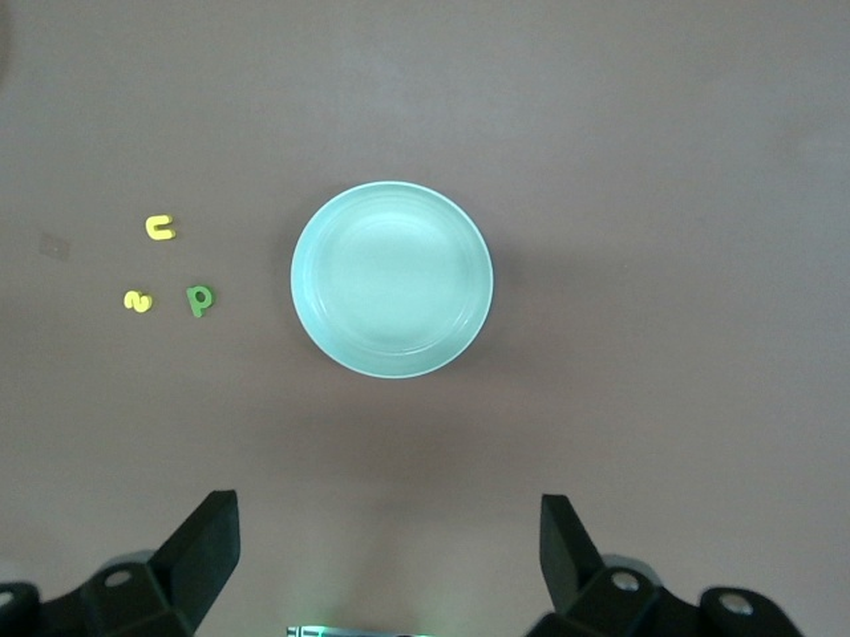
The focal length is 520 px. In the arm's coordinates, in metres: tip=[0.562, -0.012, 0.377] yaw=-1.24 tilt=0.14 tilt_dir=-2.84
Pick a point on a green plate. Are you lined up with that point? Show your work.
Green plate: pixel (391, 282)
Where the gripper would land: (415, 284)
Offset right in the picture ≈ -0.024 m
Offset up in the picture ≈ 0.003 m
Picture right, in the arm's axes = (cos(yaw), sin(yaw)) = (cos(-1.24), sin(-1.24)) = (0.325, -0.946)
Picture up, in the arm's axes = (-sin(yaw), cos(yaw)) = (0.946, 0.325)
Move = offset right · picture right + offset up · picture up = -0.024 · (0.325, -0.946) + 0.003 · (0.946, 0.325) = (-0.005, 0.024) m
New position = tip + move = (0.562, -0.012) + (-0.005, 0.024) = (0.557, 0.012) m
Distance to move = √((-0.005)² + 0.024²) = 0.025 m
Lined up (within 0.02 m)? 0.025 ≥ 0.02, so no
